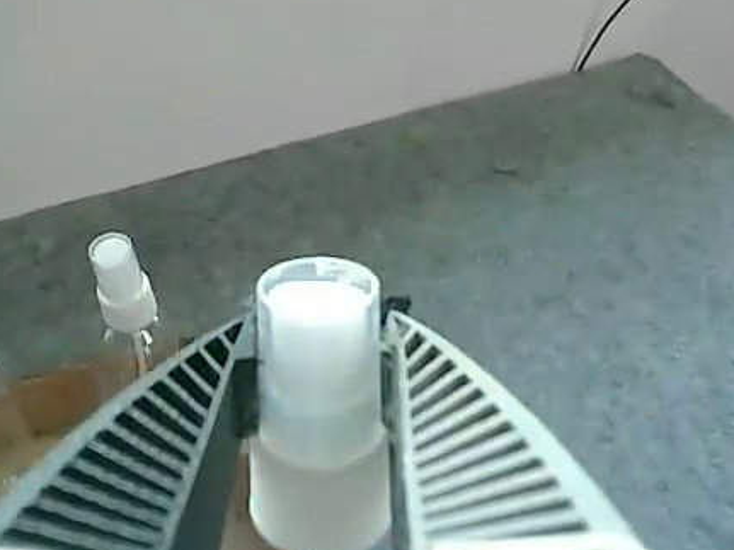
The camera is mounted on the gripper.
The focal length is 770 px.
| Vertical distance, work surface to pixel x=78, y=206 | 0 mm |
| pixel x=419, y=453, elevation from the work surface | 270 mm |
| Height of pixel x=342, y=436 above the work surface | 241 mm |
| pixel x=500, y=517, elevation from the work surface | 276 mm |
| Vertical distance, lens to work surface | 357 mm |
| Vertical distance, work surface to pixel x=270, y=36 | 97 mm |
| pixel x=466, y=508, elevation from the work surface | 274 mm |
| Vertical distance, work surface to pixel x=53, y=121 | 68 mm |
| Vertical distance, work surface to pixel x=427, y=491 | 272 mm |
